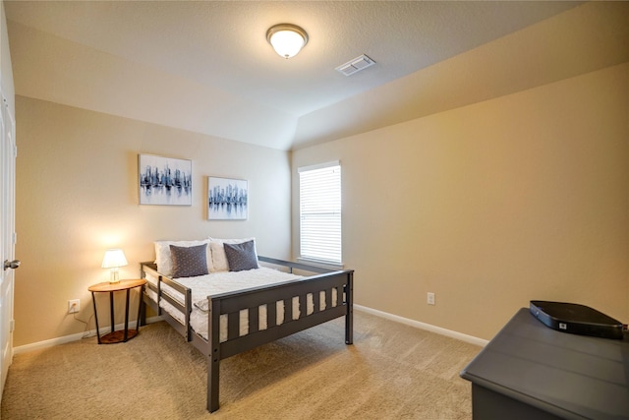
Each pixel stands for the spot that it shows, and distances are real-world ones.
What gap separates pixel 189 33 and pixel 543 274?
3423 mm

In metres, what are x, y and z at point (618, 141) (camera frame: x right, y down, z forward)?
(2.20, -0.50, 2.08)

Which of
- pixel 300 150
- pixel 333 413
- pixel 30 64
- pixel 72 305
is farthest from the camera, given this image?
pixel 300 150

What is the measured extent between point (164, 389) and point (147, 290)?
1.31 m

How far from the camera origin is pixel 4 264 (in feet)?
5.44

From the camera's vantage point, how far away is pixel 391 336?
9.53 feet

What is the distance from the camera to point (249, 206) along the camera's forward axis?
420 cm

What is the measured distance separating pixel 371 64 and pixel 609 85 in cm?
177

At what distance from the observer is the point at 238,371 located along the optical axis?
2264 mm

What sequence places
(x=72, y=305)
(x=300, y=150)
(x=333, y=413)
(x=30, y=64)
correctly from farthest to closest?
(x=300, y=150), (x=72, y=305), (x=30, y=64), (x=333, y=413)

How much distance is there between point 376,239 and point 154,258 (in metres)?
2.65

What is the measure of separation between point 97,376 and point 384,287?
283 cm

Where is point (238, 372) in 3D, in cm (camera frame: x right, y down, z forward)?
(-60, 127, 225)

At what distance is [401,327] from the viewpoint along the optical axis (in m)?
3.16

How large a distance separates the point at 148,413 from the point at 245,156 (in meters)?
3.11

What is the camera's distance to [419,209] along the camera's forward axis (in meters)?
3.18

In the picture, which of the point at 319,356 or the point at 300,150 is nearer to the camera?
the point at 319,356

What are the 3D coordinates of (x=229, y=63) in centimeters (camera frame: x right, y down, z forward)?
(-77, -132, 260)

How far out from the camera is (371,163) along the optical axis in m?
3.62

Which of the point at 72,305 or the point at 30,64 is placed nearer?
the point at 30,64

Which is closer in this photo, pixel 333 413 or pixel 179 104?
pixel 333 413

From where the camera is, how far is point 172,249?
312cm

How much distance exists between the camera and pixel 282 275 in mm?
3176
